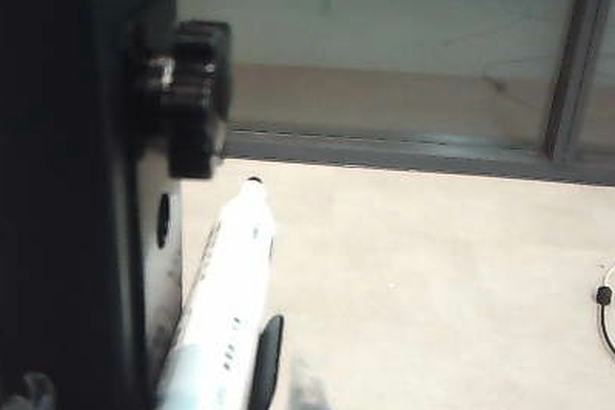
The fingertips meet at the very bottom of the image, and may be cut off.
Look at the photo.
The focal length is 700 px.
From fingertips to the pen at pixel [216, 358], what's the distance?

1.8 cm

